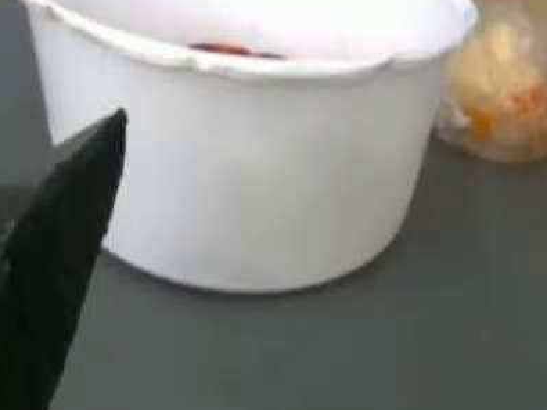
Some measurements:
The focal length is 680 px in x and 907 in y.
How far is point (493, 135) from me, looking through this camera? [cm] approx. 40.3 cm
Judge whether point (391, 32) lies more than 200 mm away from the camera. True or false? true
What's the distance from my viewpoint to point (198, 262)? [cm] approx. 29.5 cm
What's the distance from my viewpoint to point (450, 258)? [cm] approx. 33.9 cm
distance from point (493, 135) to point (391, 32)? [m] approx. 0.082 m
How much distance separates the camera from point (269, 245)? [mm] approx. 291 mm
